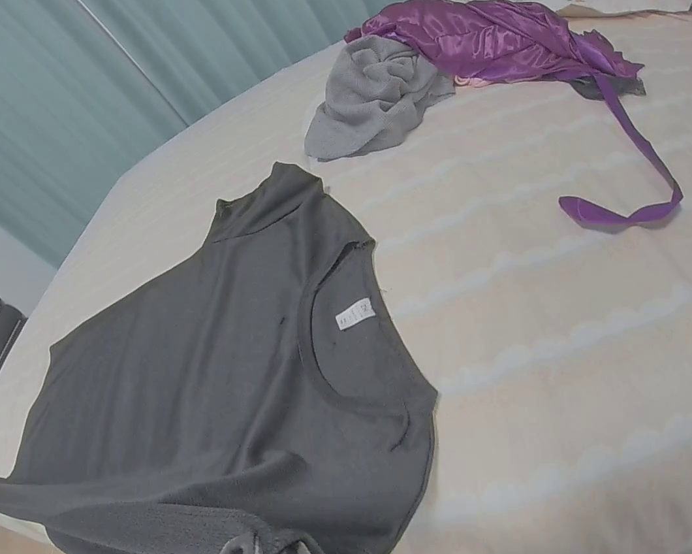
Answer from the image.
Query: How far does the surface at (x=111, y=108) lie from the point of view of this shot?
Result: About 143.8 cm.
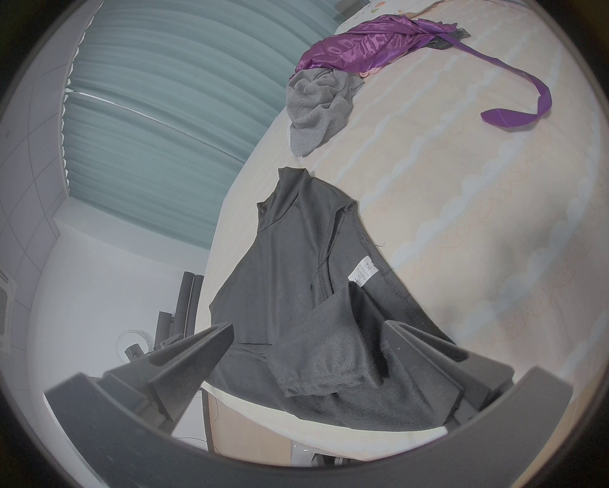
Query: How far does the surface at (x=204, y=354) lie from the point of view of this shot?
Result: About 6.0 cm.
